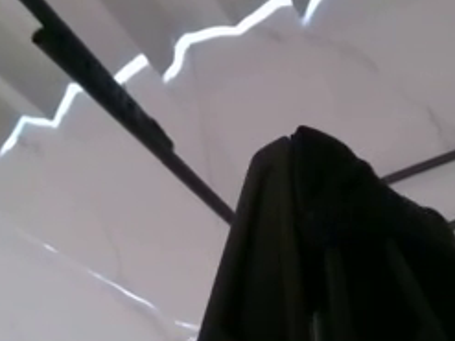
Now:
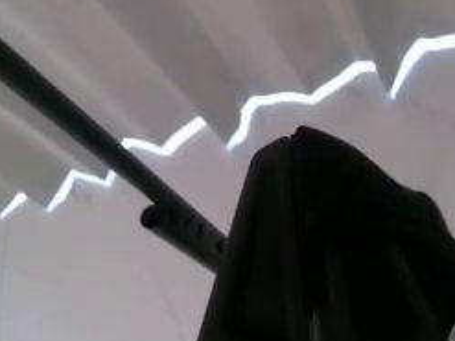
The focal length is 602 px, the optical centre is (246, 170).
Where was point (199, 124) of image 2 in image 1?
[141, 62]
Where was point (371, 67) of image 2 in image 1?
[287, 0]
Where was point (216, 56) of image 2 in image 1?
out of view
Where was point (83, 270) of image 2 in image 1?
[30, 205]
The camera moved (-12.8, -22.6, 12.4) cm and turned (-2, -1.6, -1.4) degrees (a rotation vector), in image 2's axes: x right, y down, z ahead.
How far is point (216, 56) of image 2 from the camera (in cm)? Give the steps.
Same point in image 1: out of view, so can't triangulate
Depth ≈ 129.6 cm
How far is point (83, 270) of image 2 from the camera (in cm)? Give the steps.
Same point in image 1: (30, 205)
Lens distortion: small
Without the rotation = (30, 205) rotated by (2, 1.6, 1.4) degrees = (49, 179)
Parallax in y = 179 − 270 = -91 px
Pixels from centre = 179 − 170 = 9 px
Depth = (focal length × move down − pixels from centre × move ahead) / parallax = (602 × (-22.6) − 9 × 12.4) / (-91) = (-13605.2 − 111.6) / (-91) = -13716.8 / (-91) = 150.7 cm
